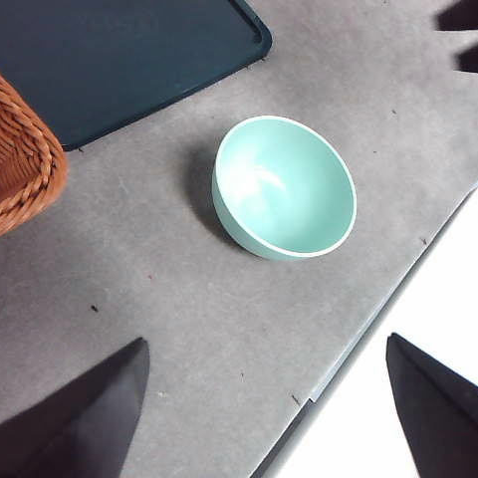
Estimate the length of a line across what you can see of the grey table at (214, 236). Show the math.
True span ≈ 25.5 cm
Edge pixels: (102, 140), (344, 348)
Span in pixels = √((344 − 102)² + (348 − 140)²) = 319 px
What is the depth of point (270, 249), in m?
0.319
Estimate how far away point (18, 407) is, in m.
0.265
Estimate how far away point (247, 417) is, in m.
0.319
